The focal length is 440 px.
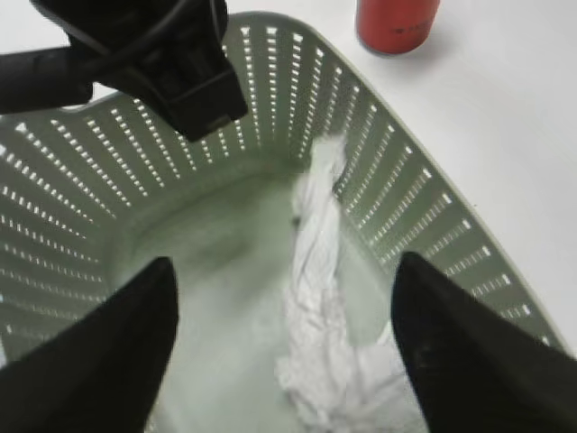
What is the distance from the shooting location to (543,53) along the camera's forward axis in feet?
1.002

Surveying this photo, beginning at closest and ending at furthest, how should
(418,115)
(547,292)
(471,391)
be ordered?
1. (471,391)
2. (547,292)
3. (418,115)

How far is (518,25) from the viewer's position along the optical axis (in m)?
0.316

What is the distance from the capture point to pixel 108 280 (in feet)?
0.875

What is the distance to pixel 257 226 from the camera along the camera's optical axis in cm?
27.8

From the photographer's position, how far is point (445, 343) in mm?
80

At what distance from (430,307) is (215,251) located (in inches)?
7.83

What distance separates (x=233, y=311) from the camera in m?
0.260

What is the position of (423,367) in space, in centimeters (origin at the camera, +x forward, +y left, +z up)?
(7.8, -2.3, -2.9)

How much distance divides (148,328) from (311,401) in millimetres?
178

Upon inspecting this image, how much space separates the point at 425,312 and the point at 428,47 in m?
0.271

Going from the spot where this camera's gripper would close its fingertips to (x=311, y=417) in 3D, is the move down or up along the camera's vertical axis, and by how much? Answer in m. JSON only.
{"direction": "down", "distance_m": 0.089}

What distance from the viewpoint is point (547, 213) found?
26.5 cm

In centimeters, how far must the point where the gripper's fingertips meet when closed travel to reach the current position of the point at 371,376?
14.1

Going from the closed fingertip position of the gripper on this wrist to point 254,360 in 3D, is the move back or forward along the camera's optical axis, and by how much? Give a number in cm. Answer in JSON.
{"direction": "forward", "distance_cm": 12.8}

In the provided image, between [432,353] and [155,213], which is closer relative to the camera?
[432,353]

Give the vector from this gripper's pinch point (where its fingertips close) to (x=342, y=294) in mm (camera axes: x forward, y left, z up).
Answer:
(137, -31, -30)

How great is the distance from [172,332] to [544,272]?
234mm

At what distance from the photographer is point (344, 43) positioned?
1.068 ft

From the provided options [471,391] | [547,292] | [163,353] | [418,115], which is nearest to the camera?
[471,391]

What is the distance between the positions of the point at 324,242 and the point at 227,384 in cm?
9.6

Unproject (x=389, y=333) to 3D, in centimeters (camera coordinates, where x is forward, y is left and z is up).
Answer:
(9.8, -2.2, -2.9)

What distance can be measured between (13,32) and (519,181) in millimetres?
394

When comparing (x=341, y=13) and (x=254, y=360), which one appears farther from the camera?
(x=341, y=13)

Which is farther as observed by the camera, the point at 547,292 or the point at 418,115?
the point at 418,115

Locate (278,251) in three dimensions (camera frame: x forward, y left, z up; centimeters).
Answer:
(27.1, 0.8, -3.1)

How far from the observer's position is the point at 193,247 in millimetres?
276
